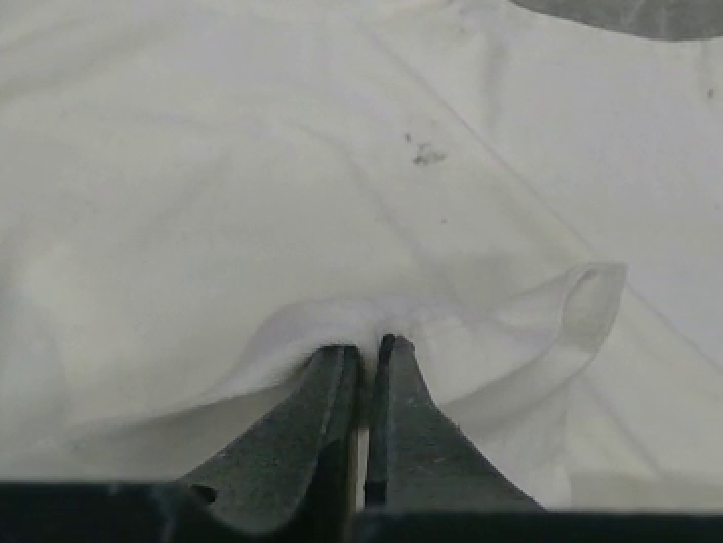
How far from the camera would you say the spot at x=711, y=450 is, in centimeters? 36.8
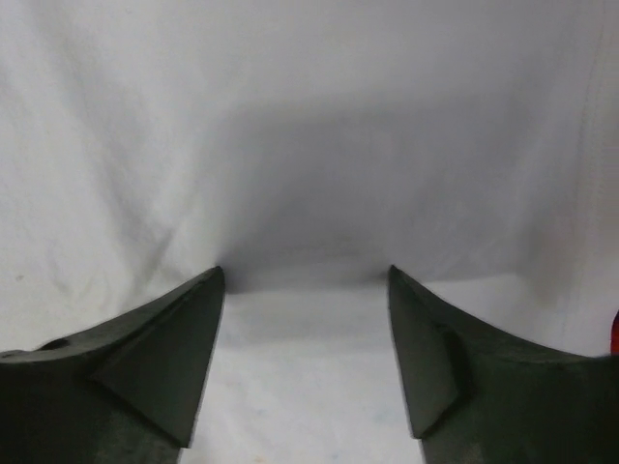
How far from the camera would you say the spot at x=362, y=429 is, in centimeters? 19.4
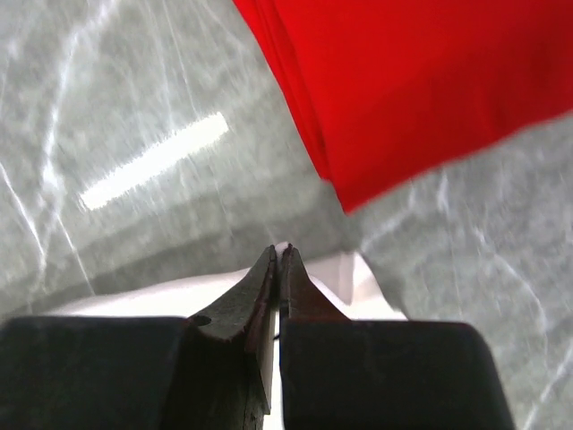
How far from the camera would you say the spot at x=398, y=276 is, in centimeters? 20.4
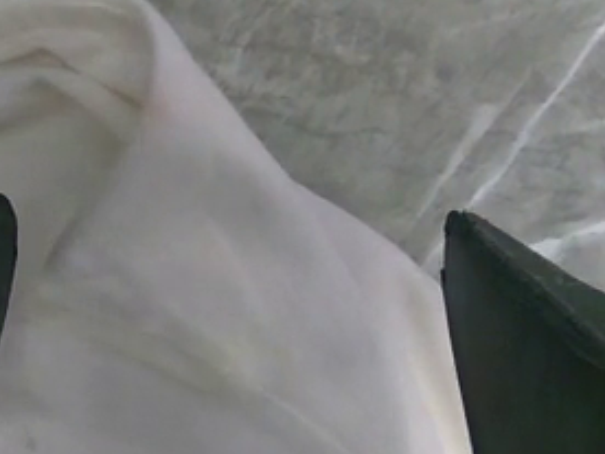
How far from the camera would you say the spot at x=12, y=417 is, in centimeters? 18.1
